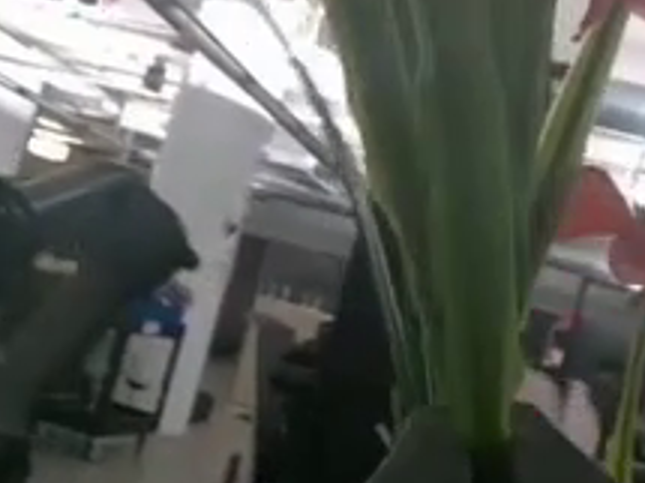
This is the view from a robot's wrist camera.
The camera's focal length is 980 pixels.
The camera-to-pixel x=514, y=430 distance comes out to 0.097 metres.
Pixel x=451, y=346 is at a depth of 0.102 metres.
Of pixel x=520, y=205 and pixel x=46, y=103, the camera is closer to pixel x=520, y=205.
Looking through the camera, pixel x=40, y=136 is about 4.807 metres away.
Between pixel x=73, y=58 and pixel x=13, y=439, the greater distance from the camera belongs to pixel x=73, y=58.
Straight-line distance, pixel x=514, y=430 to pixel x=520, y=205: 0.024 metres.
